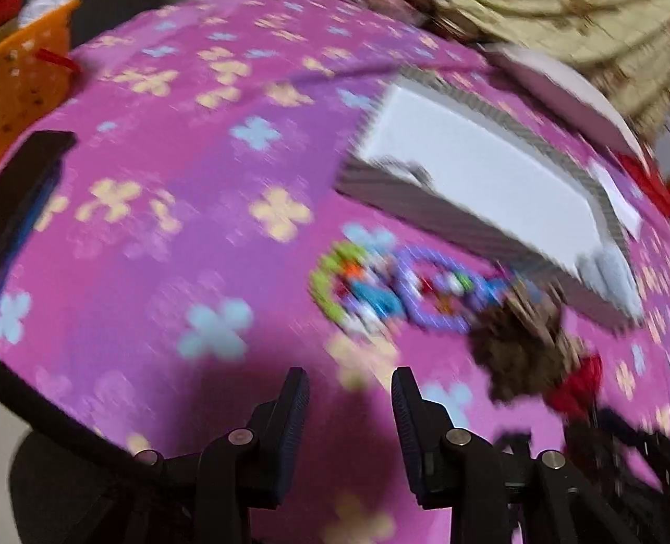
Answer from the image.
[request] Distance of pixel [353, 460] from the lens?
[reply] 14.3 cm.
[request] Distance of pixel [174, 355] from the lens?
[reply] 14.9 cm.
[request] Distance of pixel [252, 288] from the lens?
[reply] 17.8 cm.
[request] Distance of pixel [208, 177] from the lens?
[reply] 21.0 cm.
